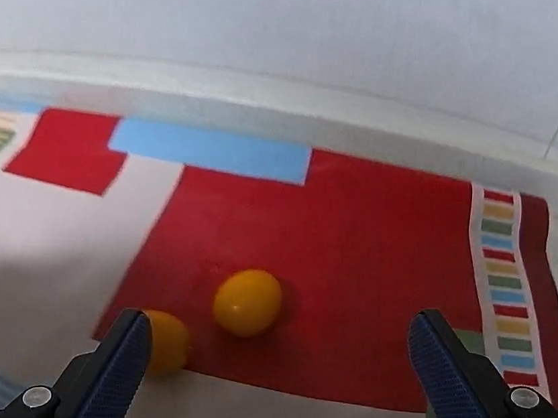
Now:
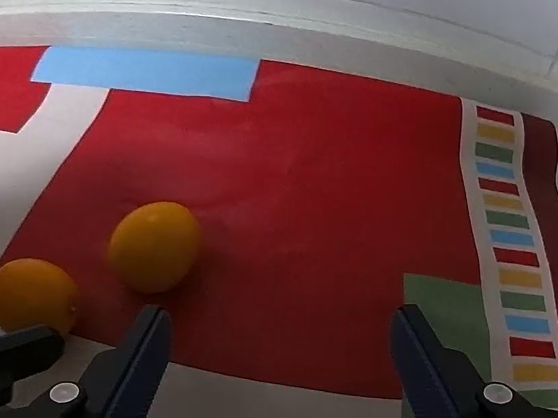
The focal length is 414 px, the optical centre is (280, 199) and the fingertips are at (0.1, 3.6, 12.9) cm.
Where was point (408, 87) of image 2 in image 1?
[430, 174]
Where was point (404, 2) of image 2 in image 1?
[427, 100]
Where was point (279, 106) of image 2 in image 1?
[329, 189]
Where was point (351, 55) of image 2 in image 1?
[383, 146]
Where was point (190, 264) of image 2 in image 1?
[274, 315]
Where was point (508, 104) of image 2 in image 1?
[509, 186]
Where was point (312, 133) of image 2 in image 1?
[355, 213]
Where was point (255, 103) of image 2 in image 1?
[309, 186]
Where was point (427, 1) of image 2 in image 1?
[446, 100]
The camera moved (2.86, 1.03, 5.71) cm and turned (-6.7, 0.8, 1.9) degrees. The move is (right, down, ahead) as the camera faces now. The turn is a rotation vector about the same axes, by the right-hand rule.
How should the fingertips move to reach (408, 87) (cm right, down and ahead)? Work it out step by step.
Match in image 1: (430, 174)
Lens distortion: too large to triangulate
Depth: about 23.9 cm
Right of the camera: about 7.9 cm
Down from the camera: about -6.9 cm
From the fingertips = (right, down, depth) - fingertips = (7.9, -6.9, 23.9) - (0.1, 3.6, 12.9) = (7.8, -10.5, 11.0) cm
Is that point where the fingertips would close? no
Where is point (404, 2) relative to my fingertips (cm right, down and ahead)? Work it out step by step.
Match in image 1: (427, 100)
Lens distortion: too large to triangulate
Depth: about 23.4 cm
Right of the camera: about 7.9 cm
Down from the camera: about -12.6 cm
From the fingertips = (right, down, depth) - fingertips = (7.9, -12.6, 23.4) - (0.1, 3.6, 12.9) = (7.8, -16.2, 10.5) cm
Is that point where the fingertips would close? no
